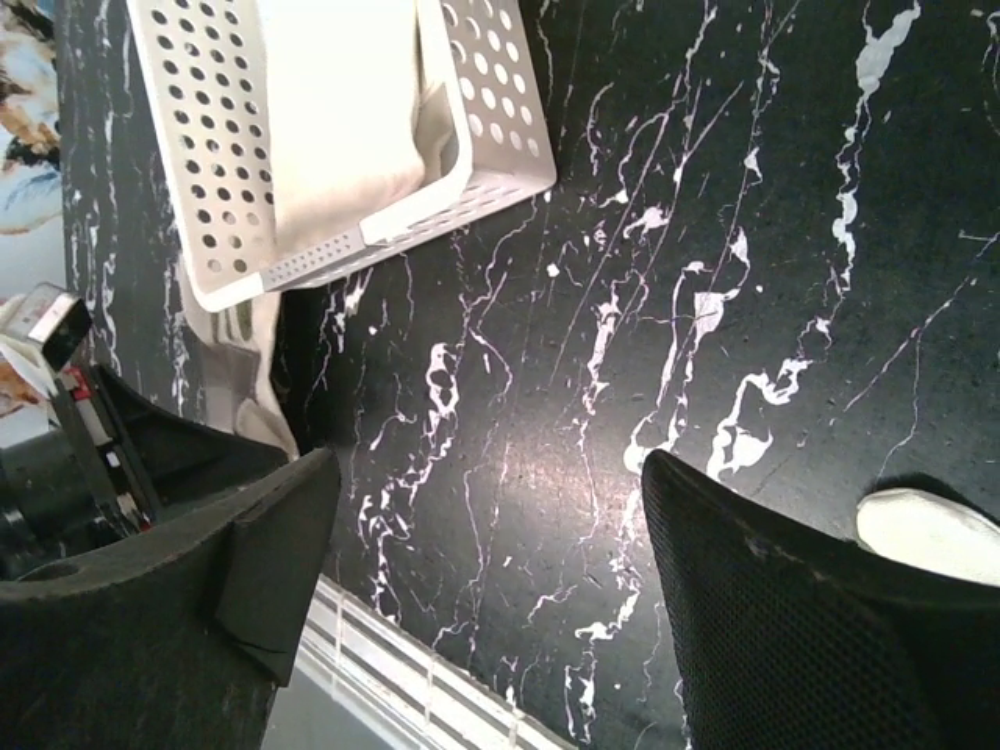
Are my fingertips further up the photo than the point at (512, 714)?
Yes.
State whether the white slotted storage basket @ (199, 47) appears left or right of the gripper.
I'd say left.
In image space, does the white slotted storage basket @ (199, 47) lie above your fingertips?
Yes.
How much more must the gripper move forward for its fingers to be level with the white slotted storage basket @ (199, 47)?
31.0 cm forward.
